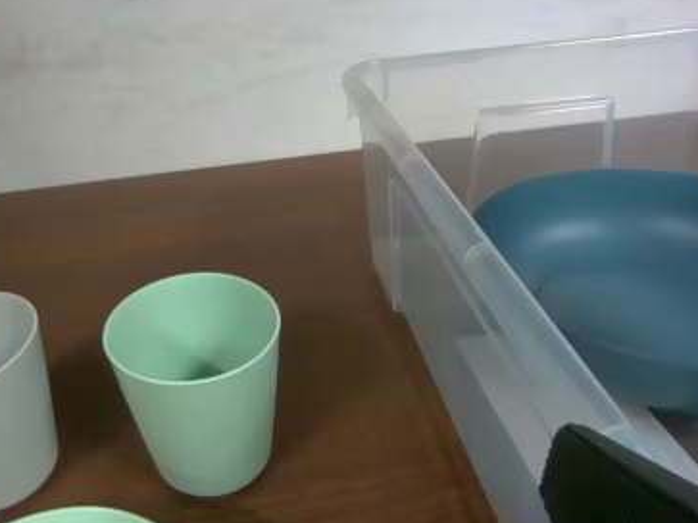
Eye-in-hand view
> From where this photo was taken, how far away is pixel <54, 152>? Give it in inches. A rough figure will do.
23 in.
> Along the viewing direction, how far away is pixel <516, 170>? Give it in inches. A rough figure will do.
18 in.
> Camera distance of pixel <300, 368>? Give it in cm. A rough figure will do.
37 cm.
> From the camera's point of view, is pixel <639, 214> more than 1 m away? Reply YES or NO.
NO.
